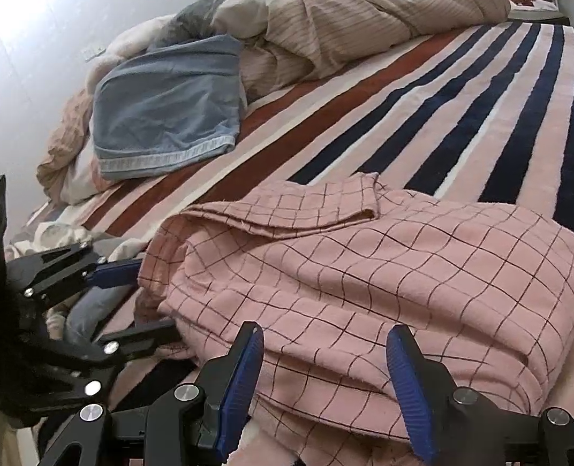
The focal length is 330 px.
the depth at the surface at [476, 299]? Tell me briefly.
That's 4.6 inches.
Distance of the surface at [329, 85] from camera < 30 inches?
yes
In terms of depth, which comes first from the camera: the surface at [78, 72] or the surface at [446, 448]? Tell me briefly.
Pretty sure it's the surface at [446, 448].
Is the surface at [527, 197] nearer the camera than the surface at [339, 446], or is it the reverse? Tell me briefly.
I'd say the surface at [339, 446].
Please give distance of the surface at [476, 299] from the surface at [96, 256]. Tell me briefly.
My estimate is 9.6 inches.
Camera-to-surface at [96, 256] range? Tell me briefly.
Somewhere near 8.6 inches.
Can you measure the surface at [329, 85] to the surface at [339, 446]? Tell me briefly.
About 24.4 inches apart.
